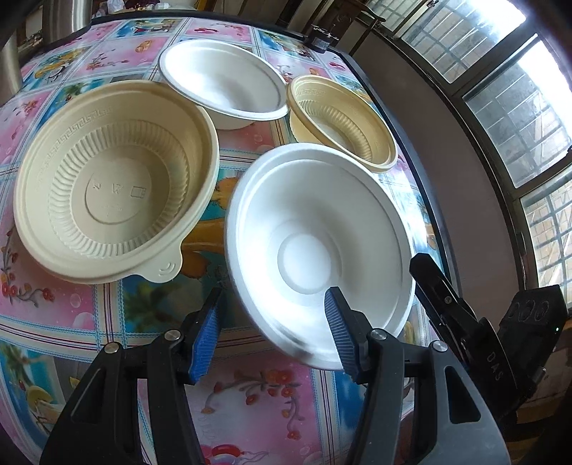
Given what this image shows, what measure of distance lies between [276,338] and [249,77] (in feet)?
0.81

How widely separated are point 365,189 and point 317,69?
0.33 metres

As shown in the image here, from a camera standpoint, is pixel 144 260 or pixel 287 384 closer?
pixel 144 260

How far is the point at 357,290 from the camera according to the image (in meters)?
0.17

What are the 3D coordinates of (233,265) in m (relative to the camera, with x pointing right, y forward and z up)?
(-0.019, 0.099, -0.014)

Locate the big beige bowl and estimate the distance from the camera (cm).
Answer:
(111, 190), 12.9 cm

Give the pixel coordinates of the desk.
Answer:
(118,43)

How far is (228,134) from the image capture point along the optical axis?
0.619 ft

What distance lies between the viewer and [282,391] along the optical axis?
0.13 m

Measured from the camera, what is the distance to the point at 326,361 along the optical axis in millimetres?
99

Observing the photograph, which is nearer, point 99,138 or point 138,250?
point 138,250

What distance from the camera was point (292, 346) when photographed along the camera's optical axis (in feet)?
0.32

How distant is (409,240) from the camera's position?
0.524ft

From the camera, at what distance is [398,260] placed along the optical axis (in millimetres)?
160

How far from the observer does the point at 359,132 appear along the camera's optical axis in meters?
0.26

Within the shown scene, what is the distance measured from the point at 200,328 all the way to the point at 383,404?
7.2cm

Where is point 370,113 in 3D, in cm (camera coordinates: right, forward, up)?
(12.7, 24.2, 16.0)

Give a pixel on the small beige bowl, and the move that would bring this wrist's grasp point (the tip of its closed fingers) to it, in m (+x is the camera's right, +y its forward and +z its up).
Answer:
(340, 118), offset (0.089, 0.129, 0.191)

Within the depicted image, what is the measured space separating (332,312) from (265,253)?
71 mm

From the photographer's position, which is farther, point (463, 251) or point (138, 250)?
point (463, 251)
